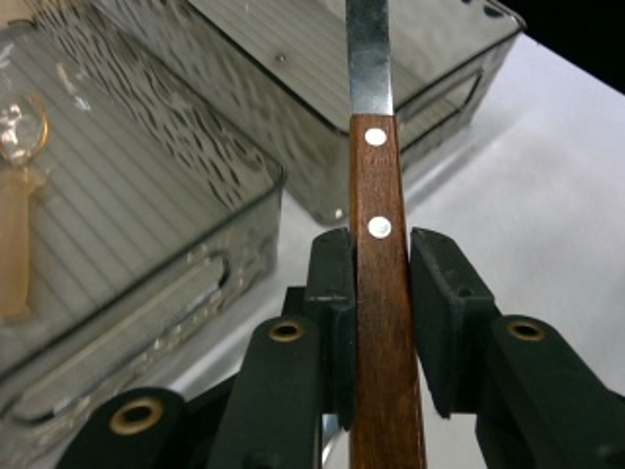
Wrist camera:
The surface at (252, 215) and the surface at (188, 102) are 2.8 in apart.
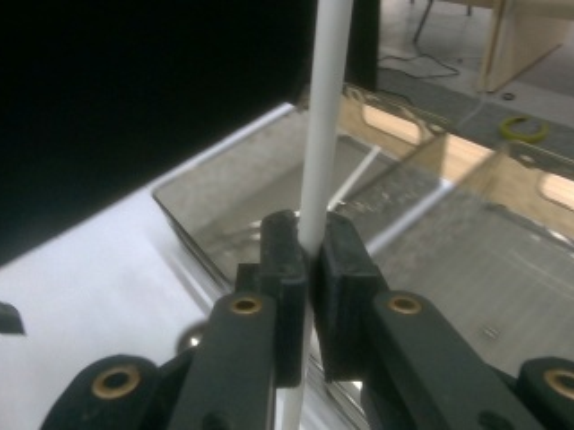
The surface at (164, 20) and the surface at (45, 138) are 19.5 in apart.
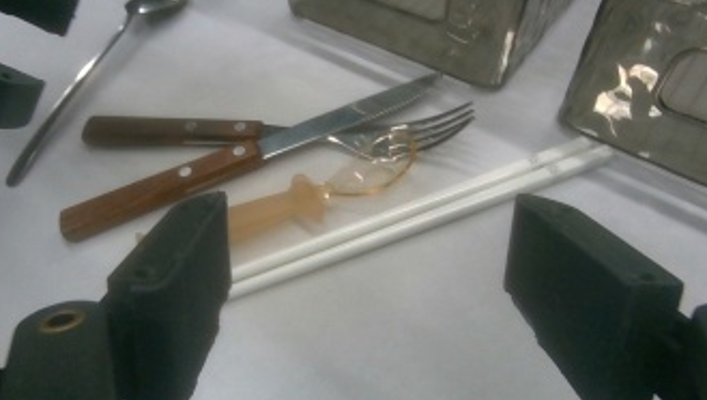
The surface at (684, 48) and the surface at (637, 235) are 2.9 in apart.
